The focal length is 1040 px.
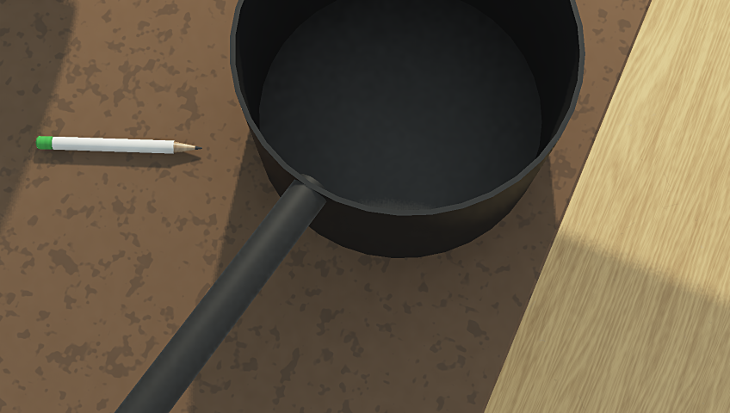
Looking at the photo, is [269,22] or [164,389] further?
[269,22]

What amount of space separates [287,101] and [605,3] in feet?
0.755

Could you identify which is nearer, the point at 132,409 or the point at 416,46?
the point at 132,409

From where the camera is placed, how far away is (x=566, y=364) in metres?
1.388

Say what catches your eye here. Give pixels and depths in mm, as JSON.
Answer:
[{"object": "pen", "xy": [112, 144], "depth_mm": 683}]

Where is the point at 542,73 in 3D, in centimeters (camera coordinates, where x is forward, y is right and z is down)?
(67.9, 11.6, -8.6)

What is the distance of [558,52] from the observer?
25.07 inches

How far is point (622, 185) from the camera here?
1456mm

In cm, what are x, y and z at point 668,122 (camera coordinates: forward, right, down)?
(148.2, 43.0, -11.9)

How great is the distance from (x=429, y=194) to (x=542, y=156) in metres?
0.124

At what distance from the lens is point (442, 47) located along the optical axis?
707 millimetres

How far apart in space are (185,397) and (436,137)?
0.760ft

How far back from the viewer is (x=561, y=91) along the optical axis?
24.81 inches

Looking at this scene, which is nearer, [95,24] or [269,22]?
[269,22]

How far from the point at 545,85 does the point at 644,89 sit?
0.869 m

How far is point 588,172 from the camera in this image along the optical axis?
1.461m

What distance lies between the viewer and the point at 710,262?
1426 millimetres

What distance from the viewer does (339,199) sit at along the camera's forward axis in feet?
1.846
